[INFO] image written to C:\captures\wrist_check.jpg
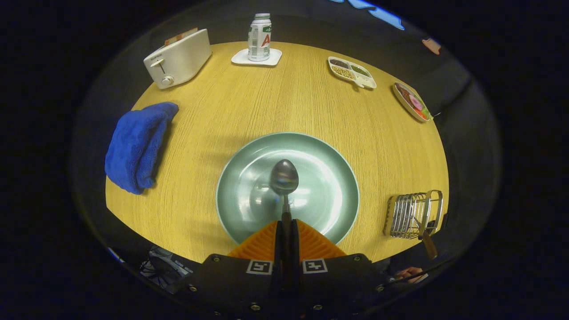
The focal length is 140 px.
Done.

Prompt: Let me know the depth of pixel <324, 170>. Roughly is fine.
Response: 8 inches

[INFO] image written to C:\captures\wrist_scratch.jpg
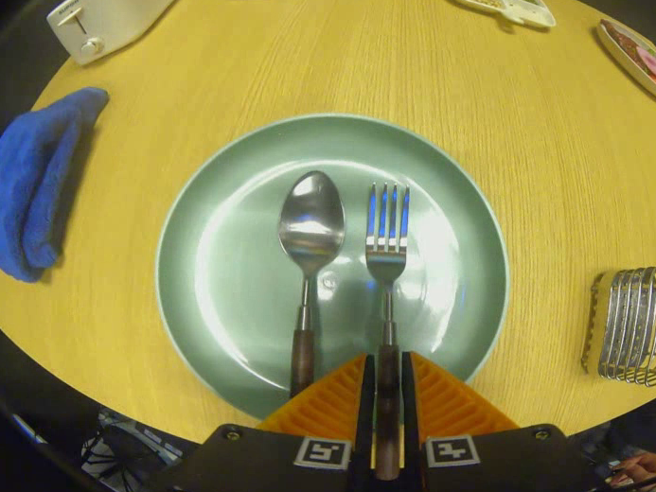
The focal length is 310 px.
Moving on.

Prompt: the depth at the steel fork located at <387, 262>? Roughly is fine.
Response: 7 inches

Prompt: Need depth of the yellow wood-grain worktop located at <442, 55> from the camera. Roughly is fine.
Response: 9 inches

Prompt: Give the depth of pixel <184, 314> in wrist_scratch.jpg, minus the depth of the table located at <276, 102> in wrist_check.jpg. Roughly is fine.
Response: -4 inches

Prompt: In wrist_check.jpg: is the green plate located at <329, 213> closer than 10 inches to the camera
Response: yes

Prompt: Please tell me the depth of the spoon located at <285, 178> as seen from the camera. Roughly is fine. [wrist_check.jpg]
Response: 7 inches

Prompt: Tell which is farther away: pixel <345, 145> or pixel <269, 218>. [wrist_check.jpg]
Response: pixel <345, 145>

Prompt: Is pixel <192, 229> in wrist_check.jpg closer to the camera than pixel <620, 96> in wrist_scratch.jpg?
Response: yes

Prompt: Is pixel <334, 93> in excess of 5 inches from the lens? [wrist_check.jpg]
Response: yes

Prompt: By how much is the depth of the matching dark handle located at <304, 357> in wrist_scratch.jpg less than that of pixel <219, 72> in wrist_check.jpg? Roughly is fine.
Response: 5 inches

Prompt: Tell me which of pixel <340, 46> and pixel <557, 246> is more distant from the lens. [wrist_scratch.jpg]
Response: pixel <340, 46>

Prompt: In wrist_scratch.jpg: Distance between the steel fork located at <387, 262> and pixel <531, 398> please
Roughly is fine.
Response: 7 inches

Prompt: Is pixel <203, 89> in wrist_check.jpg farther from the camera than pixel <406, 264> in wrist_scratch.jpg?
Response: yes

